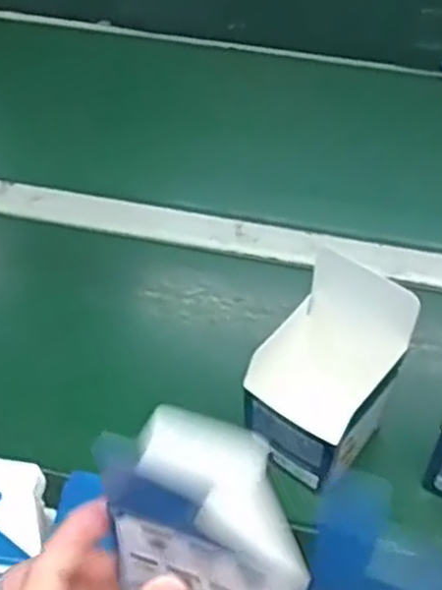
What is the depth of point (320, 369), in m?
0.529
